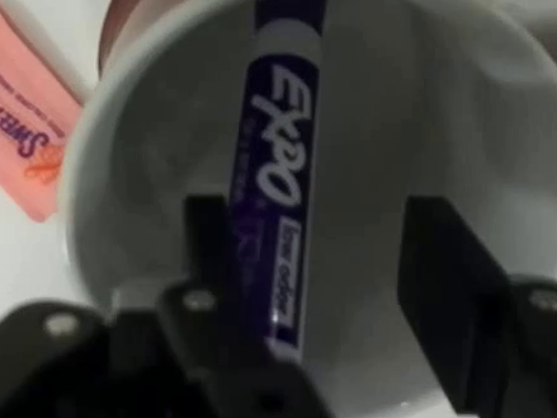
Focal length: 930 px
[request] Is the maroon cup at (390, 126) nearer to the point the photo was taken from than the marker at (281, 160)?
[reply] No.
[request] Give me the difference in range between point (211, 233) and point (321, 409), the first being farther. Use a full sentence.
[reply] In this image, point (211, 233) is behind point (321, 409) by roughly 2.1 inches.
[request] Quick sanity check: point (457, 137) more than 20 inches out from the camera?
[reply] No.
[request] Give me the range from the camera to point (538, 411). Use a full sentence.
[reply] The camera sees point (538, 411) at a depth of 4.3 inches.
[request] What's the camera's distance to point (258, 243)? Use a full sentence.
[reply] Along the camera's viewing axis, point (258, 243) is 7.1 inches out.
[request] How much distance separates the camera from point (357, 264)? Use a full sentence.
[reply] The distance from the camera to point (357, 264) is 8.9 inches.
